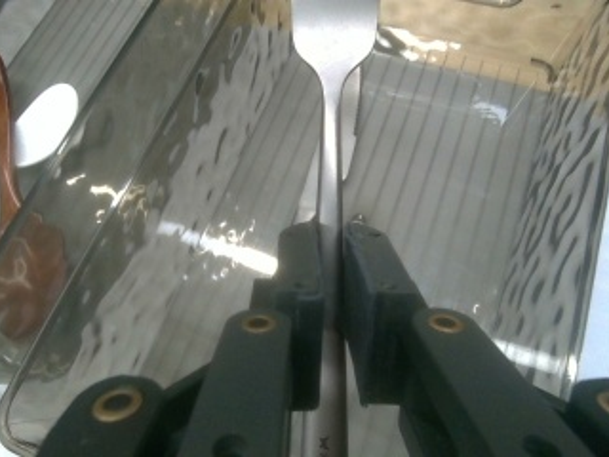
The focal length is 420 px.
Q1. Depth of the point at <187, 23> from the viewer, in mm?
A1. ~201 mm

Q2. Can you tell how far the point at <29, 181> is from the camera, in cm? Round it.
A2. ~23 cm

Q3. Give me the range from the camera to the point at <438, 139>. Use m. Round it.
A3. ~0.23 m

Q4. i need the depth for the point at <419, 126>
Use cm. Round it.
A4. ~23 cm

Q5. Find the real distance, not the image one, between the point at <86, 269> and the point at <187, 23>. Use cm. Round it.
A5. ~13 cm

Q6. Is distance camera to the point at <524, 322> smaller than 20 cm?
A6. Yes

